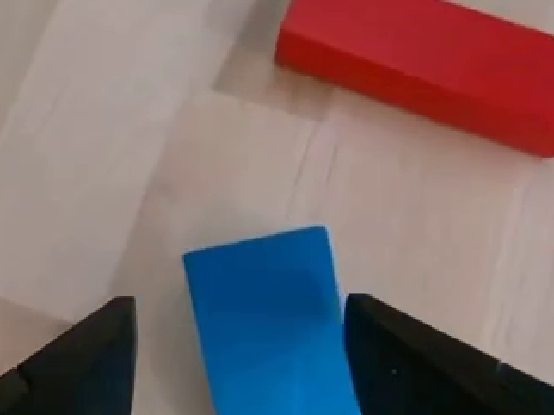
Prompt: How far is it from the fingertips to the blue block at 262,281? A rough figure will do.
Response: It measures 0.01 m.

